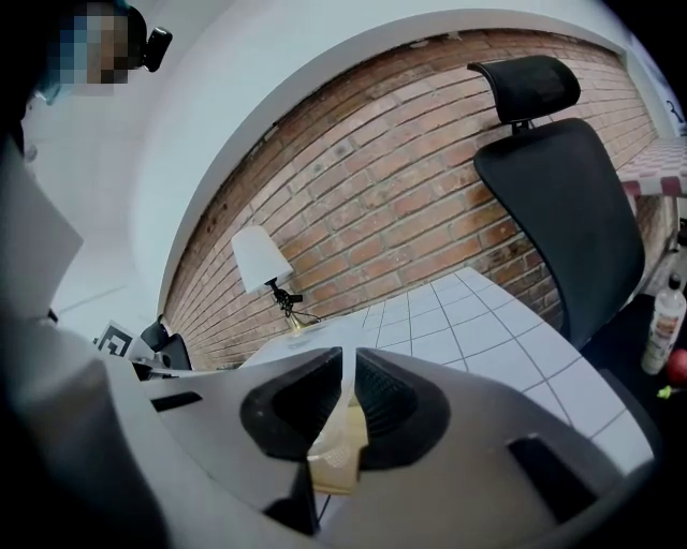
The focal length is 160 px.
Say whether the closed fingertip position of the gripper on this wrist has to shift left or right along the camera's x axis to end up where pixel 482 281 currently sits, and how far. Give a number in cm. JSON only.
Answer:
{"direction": "right", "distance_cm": 27.9}

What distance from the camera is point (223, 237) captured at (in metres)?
0.646

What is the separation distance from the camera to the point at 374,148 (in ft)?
1.268

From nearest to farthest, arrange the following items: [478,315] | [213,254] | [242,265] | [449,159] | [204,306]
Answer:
[478,315] → [449,159] → [242,265] → [213,254] → [204,306]

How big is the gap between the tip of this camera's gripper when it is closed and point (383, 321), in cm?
27.6

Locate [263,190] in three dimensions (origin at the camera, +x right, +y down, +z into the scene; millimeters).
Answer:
(-309, -295, 521)

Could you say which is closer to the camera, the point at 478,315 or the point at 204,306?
the point at 478,315

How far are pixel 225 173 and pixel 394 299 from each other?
0.759 metres

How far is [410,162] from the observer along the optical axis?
37.1 centimetres

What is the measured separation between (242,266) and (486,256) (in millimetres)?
696

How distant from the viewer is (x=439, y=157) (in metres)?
0.344

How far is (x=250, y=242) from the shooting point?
42.0 cm

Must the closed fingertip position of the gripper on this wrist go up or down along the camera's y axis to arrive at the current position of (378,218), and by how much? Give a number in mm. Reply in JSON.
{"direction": "up", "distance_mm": 200}

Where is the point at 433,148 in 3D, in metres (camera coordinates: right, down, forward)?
(0.226, -0.325, 0.342)

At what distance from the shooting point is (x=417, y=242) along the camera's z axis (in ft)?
1.383

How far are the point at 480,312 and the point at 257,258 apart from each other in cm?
51.5

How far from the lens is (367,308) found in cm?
47.8

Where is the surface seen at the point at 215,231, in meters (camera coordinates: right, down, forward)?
(-0.654, -0.196, 0.658)

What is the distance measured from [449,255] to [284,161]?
59.5cm

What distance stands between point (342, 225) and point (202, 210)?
689 millimetres

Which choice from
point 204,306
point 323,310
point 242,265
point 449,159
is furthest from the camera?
point 204,306

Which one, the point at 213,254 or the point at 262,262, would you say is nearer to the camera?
the point at 262,262

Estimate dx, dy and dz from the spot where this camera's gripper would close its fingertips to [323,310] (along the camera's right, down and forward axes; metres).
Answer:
(-0.080, 0.090, 0.462)

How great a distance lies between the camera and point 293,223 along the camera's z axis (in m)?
0.518

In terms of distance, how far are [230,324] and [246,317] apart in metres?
0.205

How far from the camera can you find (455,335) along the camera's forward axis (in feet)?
0.659

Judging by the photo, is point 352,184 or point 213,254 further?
point 213,254
